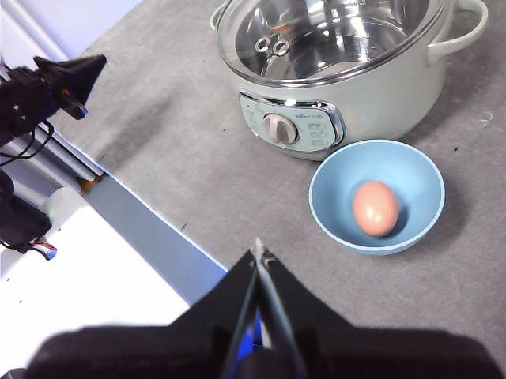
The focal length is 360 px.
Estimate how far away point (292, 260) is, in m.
0.380
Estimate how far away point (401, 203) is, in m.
0.364
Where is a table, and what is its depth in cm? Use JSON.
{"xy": [183, 151], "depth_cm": 52.0}
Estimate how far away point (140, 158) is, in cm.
53.8
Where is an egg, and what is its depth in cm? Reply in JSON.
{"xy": [375, 207], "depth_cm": 34.3}
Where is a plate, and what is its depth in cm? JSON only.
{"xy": [332, 208], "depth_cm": 37.1}
